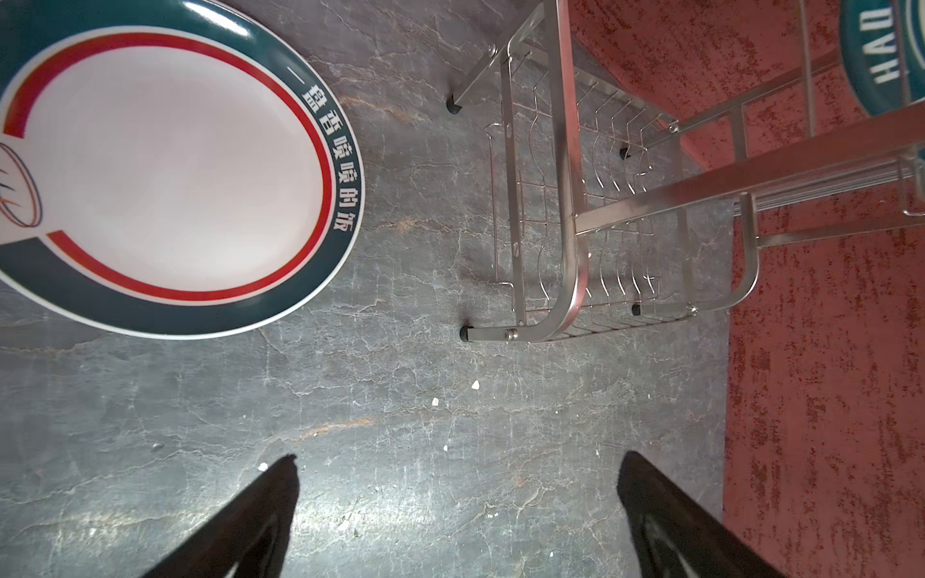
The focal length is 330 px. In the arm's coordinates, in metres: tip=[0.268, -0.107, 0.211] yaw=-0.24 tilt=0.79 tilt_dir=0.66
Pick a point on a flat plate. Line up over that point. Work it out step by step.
Flat plate: at (170, 170)
Where the gripper would land: (328, 379)
Error right in the image ≈ -0.104 m
Error up in the image ≈ 0.129 m
Image right, in the arm's axes = (cos(yaw), sin(yaw)) = (cos(-0.24), sin(-0.24)) = (0.971, -0.238)
Image up, in the arm's axes = (-sin(yaw), cos(yaw)) = (0.238, 0.971)
Move = error right · image right + error up · image up = -0.104 · (0.971, -0.238) + 0.129 · (0.238, 0.971) = (-0.070, 0.150) m
Target = tip + move = (0.268, -0.107) + (-0.070, 0.150) = (0.198, 0.043) m
Length of the move = √((-0.070)² + 0.150²) = 0.166 m
Lined up before the move (within 0.02 m)? 0.166 ≥ 0.02, so no
